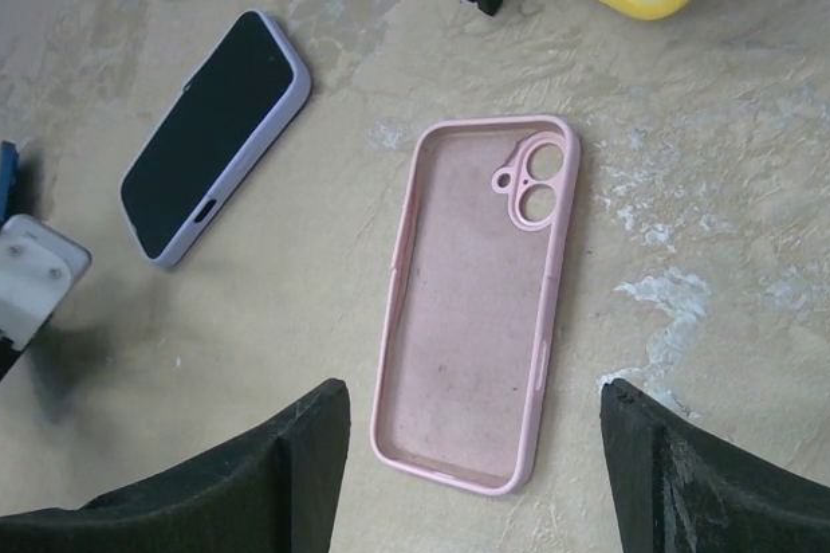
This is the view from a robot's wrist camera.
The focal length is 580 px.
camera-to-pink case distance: 25 centimeters
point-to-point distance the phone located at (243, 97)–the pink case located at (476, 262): 18 centimeters
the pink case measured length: 15 centimeters
